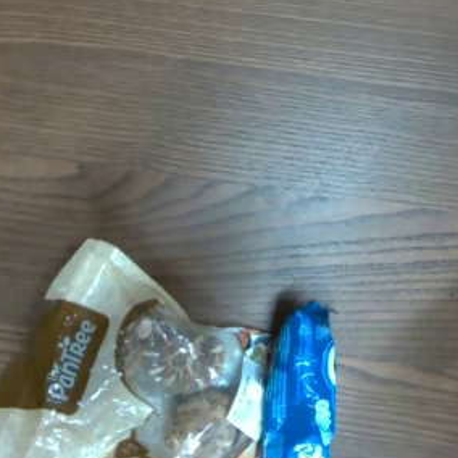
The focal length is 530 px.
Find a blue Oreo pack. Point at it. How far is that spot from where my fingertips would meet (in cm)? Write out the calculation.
Where the fingertips would meet: at (239, 365), depth ≈ 9.5 cm
Blue Oreo pack: at (300, 386), depth ≈ 34.9 cm
Forward = object depth - fingertip depth = 34.9 - 9.5 = 25.4 cm
Right of the fingertips ≈ 3.8 cm
Down from the fingertips ≈ 10.4 cm
Straight-line distance = √(forward² + right² + down²) = √(25.4² + 3.8² + 10.4²) = 27.7 cm
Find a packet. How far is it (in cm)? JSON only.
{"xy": [129, 394], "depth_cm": 34.8}
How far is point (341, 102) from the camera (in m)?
0.406
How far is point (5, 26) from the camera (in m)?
0.396
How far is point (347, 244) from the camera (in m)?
0.400
